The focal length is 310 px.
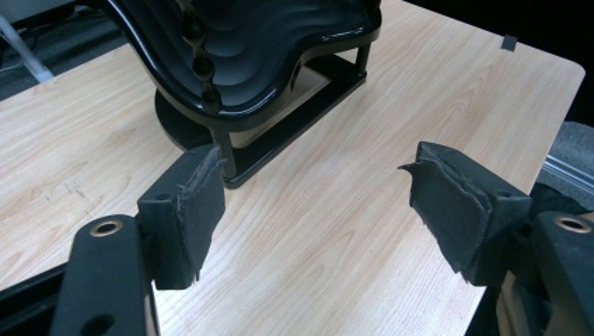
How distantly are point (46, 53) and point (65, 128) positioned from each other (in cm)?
175.9

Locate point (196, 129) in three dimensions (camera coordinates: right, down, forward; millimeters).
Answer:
(-121, -47, 366)

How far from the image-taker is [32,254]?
11.28 inches

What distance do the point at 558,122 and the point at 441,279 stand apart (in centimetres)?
29.8

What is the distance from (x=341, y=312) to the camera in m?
0.262

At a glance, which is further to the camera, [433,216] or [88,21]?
[88,21]

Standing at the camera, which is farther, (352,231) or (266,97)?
(352,231)

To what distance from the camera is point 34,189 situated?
1.073ft

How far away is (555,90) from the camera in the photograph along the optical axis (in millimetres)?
441

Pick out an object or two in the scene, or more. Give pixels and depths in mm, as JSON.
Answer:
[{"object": "black shelf", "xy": [268, 42], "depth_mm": 305}]

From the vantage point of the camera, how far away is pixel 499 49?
0.500m

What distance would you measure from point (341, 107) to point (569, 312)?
38.1 centimetres

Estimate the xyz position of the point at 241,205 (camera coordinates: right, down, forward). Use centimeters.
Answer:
(-5.9, 3.9, 32.3)

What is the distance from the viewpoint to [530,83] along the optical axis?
45.0 centimetres

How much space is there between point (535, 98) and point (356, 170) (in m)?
0.302

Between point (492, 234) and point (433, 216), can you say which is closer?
point (492, 234)

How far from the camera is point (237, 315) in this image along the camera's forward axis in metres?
0.259

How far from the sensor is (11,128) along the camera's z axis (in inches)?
14.77
